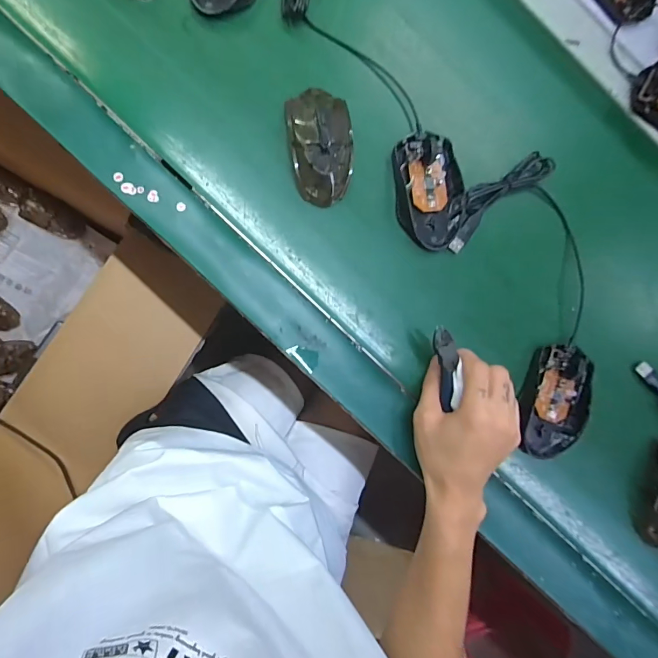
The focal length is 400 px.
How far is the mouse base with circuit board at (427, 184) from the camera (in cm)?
39.5
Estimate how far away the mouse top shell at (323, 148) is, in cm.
38.8
